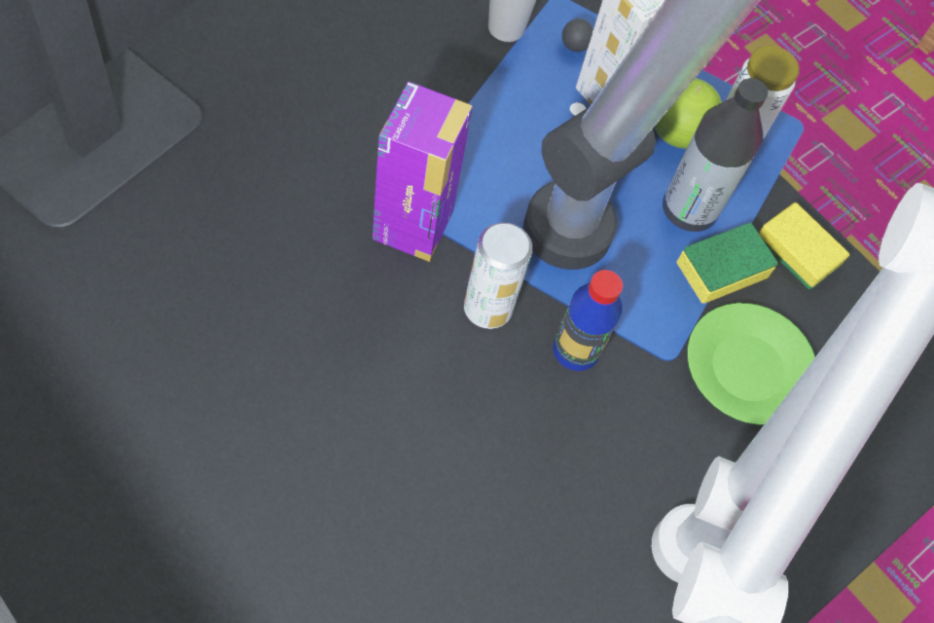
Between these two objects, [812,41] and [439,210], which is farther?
[812,41]

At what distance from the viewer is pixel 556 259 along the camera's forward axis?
117.5 centimetres

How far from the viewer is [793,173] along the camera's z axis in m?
2.352

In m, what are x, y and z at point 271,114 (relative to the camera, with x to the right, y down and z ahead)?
(-0.224, -0.226, 1.249)

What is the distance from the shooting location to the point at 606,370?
1.144m

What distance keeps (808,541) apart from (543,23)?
2.273 ft

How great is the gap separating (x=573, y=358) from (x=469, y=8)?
19.72 inches

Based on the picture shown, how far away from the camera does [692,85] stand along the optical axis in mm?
1238

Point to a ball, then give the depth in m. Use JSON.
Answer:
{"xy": [577, 35], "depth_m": 1.306}

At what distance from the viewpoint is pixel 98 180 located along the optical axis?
1.171 m

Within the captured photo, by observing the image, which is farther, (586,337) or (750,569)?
(586,337)

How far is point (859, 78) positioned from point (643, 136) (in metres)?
1.715

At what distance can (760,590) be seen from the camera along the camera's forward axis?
0.713 metres

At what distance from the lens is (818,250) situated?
1.213 meters

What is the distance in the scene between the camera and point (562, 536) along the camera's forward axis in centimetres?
105.6

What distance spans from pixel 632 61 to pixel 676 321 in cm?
35.4

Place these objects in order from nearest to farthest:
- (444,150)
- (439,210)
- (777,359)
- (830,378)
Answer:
(830,378) < (444,150) < (439,210) < (777,359)

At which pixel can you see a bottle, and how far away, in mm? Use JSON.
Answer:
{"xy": [716, 159], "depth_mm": 1117}

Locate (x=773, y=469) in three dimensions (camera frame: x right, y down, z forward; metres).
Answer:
(0.199, 0.103, 0.705)
